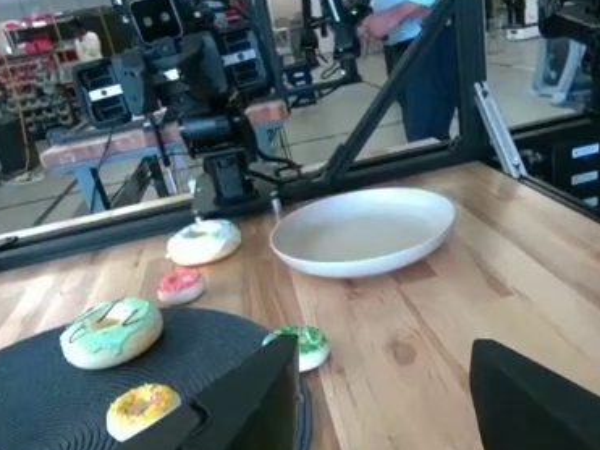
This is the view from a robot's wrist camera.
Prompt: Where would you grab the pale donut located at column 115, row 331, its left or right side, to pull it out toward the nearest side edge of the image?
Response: Left

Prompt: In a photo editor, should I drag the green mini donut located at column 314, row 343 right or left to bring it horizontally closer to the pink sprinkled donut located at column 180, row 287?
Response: Left

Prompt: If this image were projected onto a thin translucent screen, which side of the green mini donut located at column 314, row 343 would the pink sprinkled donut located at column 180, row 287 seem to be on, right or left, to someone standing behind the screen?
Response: Right

